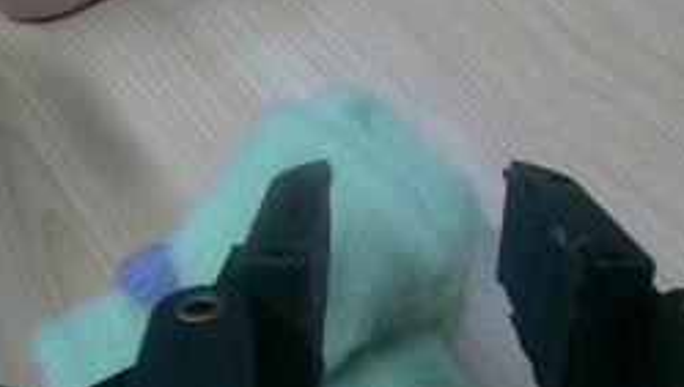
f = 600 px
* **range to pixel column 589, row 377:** 2.8 inches
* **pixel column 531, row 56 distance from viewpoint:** 8.9 inches
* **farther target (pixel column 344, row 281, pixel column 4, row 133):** Pixel column 4, row 133
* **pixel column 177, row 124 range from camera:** 8.7 inches
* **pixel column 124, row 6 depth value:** 10.2 inches
